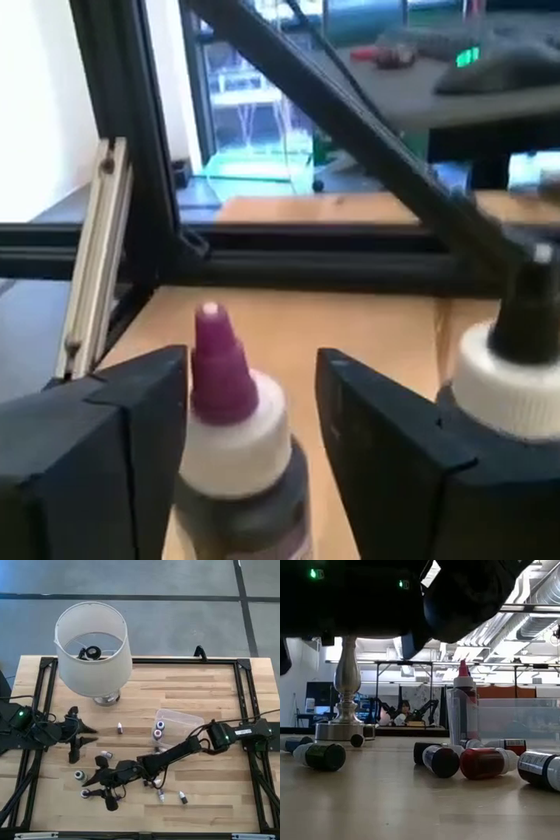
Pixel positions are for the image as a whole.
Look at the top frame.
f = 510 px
What's the range from the camera to the black-capped bottle at 523,373?
11.7cm
What's the range from the camera to the point at 6,89?
262.3cm
What's the range from the camera to the point at 274,173?
315.1cm
What's the range from the camera to the point at 553,274?
11.4cm
What's the range from the camera to the point at 196,462?
10.3cm
